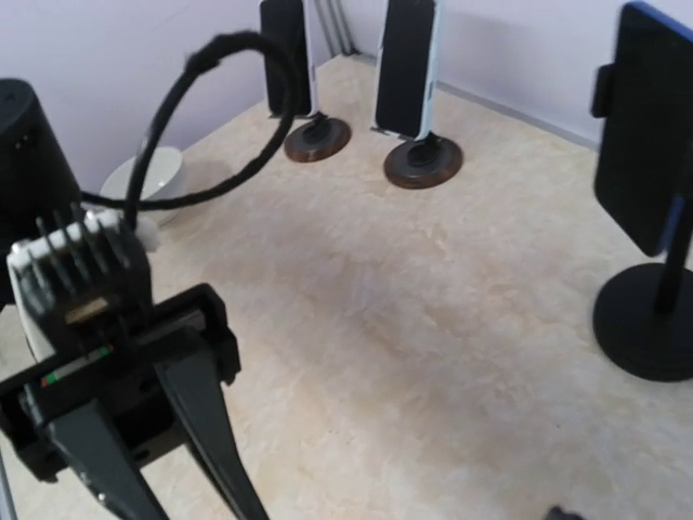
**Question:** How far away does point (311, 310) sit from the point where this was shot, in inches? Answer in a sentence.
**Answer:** Point (311, 310) is at a depth of 21 inches.

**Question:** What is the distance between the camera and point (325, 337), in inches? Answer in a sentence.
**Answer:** Along the camera's viewing axis, point (325, 337) is 20 inches out.

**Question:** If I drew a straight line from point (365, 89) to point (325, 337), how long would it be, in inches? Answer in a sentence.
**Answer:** The distance from point (365, 89) to point (325, 337) is 17 inches.

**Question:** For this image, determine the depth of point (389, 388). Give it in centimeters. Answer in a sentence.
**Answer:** The distance between the lens and point (389, 388) is 45 centimeters.

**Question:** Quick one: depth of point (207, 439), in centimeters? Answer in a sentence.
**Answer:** In camera coordinates, point (207, 439) has a depth of 19 centimeters.

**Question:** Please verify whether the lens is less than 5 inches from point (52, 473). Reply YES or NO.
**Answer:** NO.

